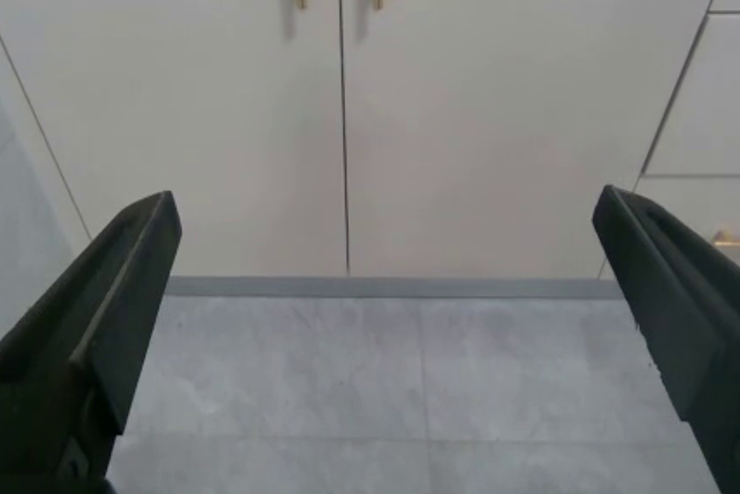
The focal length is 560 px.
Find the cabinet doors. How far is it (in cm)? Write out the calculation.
Position in the image: (491, 70)
Opposite edges: (345, 95), (669, 95)
Size in the image = 669 - 345 = 324 px
Physical size ~ 38.8 cm
Distance from the camera = focal length * physical size / size in the image = 560 * 38.8 / 324 = 67.1 cm
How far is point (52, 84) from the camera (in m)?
0.66
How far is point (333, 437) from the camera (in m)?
0.80
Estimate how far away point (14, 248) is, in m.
0.70
